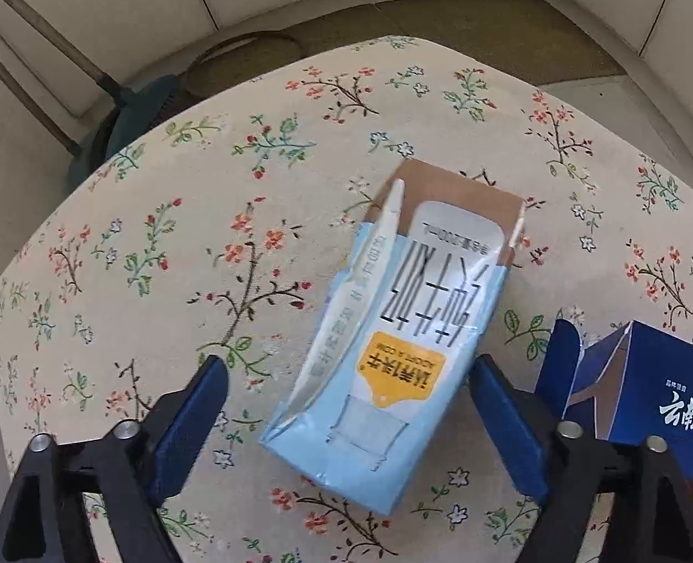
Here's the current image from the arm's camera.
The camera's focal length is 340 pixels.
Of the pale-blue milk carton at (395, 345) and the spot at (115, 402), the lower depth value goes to the pale-blue milk carton at (395, 345).
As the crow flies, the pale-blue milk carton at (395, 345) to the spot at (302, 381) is three centimetres.
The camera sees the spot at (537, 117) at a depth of seventeen centimetres.
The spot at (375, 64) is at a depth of eighteen centimetres.
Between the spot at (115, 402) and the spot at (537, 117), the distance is twenty-nine centimetres.
